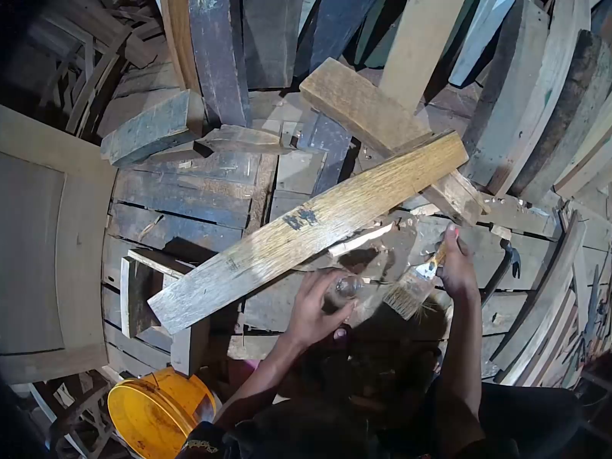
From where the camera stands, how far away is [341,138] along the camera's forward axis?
487 mm

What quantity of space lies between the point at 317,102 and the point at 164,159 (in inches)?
18.46

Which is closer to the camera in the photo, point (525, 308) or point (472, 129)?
point (472, 129)

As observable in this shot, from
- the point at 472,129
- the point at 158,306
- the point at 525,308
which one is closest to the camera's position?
the point at 158,306

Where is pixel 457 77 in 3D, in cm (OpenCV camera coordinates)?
(40.9, -43.0, 45.2)

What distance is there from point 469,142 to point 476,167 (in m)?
0.063

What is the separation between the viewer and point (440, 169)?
1.343 feet

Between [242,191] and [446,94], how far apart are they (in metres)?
0.629

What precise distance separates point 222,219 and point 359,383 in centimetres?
56.1

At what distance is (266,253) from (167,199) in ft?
1.264

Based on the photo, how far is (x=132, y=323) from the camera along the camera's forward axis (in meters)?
0.439

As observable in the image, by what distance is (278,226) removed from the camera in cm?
39.2

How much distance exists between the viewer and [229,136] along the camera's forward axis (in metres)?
0.481

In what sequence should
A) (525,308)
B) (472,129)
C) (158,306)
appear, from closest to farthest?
(158,306) < (472,129) < (525,308)

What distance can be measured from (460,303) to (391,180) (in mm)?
257

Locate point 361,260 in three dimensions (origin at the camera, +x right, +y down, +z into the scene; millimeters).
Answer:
(130, 73, 542)

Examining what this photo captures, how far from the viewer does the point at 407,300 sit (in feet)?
1.225

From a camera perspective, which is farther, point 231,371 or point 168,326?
point 231,371

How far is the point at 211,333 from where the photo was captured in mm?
544

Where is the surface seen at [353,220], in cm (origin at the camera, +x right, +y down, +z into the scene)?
(8.2, -1.6, 40.1)

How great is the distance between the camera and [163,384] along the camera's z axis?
398mm

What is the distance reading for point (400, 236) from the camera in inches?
21.14

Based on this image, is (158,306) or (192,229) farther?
(192,229)
